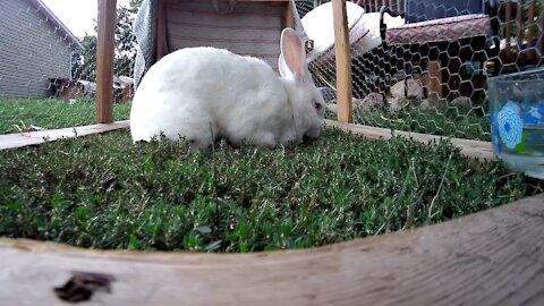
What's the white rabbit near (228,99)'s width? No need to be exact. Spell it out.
eighteen centimetres
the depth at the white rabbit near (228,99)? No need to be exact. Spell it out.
one hundred thirty-eight centimetres
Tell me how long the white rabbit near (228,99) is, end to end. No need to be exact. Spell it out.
thirty-six centimetres
